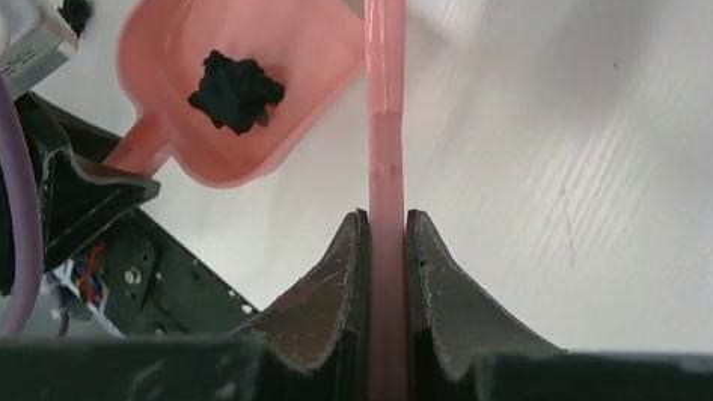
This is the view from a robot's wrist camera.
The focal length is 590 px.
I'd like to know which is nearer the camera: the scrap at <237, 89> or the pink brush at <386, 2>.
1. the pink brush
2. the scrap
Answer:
1
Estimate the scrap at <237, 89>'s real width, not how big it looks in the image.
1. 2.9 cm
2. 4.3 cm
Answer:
2
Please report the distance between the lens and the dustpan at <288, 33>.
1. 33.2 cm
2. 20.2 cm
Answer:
1
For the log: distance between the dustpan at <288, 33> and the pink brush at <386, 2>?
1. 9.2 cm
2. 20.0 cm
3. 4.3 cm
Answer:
2
